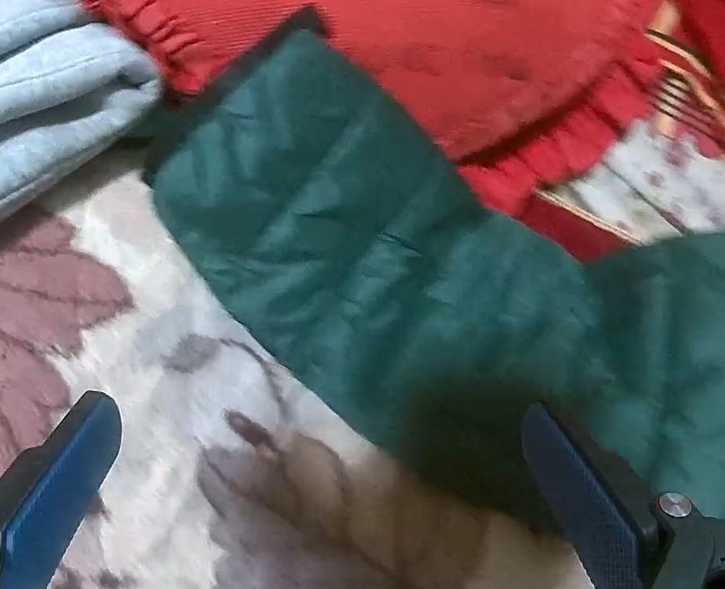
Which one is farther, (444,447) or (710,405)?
(444,447)

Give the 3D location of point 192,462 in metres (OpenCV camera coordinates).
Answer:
(-0.076, 0.078, 0.204)

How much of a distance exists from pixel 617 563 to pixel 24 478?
10.8 centimetres

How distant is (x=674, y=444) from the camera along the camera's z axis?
6.38 inches

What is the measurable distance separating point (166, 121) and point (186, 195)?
0.037m

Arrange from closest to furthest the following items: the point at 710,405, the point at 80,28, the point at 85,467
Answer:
the point at 85,467 < the point at 710,405 < the point at 80,28

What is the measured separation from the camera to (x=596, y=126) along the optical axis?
30.4cm

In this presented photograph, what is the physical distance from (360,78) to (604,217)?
0.221m

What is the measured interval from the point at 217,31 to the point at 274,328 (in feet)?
0.495

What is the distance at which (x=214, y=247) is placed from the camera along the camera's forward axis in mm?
211

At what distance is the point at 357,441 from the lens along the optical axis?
227mm

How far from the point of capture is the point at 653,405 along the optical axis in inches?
6.95

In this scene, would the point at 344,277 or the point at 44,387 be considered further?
the point at 344,277

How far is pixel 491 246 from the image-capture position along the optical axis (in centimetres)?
26.6

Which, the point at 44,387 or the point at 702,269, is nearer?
the point at 44,387

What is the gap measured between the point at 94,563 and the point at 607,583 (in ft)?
0.636

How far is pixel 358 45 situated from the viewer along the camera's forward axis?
22.0 centimetres

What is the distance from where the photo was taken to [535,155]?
30.6cm

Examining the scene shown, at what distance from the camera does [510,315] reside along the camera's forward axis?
0.802 feet

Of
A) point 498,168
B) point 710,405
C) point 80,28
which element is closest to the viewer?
point 710,405

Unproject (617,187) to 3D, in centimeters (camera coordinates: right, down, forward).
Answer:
(19.1, -7.6, 32.1)

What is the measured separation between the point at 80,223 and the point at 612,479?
0.750 ft

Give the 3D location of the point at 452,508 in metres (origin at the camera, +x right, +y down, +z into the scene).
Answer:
(0.041, 0.096, 0.200)
